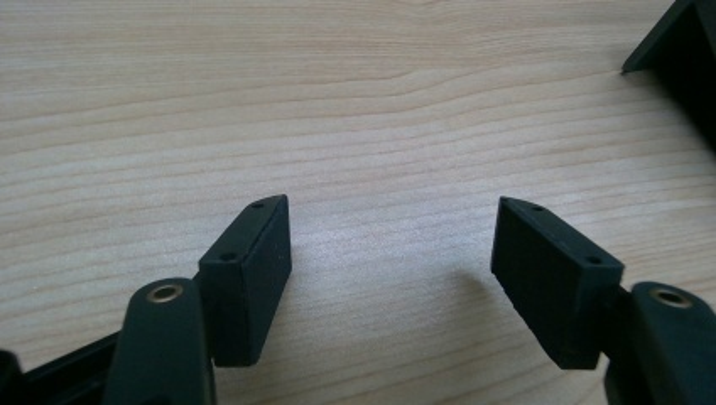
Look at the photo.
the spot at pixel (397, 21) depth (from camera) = 6.8 in
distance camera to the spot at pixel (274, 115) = 5.5 in
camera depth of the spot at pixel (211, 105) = 5.4 in
